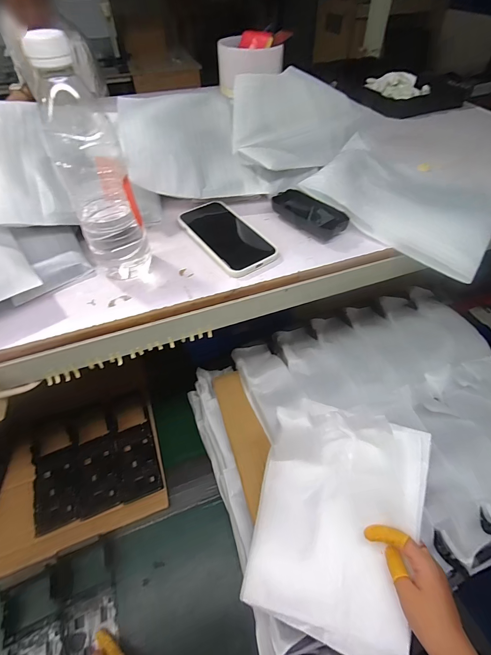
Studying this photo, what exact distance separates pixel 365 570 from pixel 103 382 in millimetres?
626

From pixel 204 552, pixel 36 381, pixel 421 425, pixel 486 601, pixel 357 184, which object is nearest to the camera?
pixel 36 381

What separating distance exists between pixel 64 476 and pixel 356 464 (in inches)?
23.18

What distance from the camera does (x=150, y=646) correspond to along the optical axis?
0.57 m

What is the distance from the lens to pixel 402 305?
2.500ft

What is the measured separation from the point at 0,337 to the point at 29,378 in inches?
2.10

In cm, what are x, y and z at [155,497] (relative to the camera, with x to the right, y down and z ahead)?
(-17.4, 33.0, 67.2)

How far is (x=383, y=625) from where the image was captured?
0.39 meters

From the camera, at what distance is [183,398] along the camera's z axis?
2.575 feet

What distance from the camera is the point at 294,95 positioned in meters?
0.45

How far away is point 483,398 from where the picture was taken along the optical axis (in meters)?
0.60

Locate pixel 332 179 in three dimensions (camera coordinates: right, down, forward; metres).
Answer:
(0.123, -0.209, 0.445)

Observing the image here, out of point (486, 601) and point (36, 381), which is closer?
point (36, 381)

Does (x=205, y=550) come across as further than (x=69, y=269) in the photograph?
Yes

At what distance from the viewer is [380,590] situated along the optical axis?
40.8 centimetres

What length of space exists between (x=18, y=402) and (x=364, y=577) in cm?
72.6

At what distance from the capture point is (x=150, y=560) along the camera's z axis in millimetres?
627

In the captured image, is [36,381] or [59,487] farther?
[59,487]

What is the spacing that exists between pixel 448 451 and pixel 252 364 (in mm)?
365

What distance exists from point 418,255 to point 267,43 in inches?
28.37

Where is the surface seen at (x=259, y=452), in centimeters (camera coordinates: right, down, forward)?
(2.6, 21.6, 59.1)

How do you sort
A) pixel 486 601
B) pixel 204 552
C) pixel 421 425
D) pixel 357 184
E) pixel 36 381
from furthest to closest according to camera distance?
pixel 486 601 > pixel 204 552 > pixel 421 425 > pixel 357 184 > pixel 36 381

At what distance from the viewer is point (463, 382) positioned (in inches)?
24.06
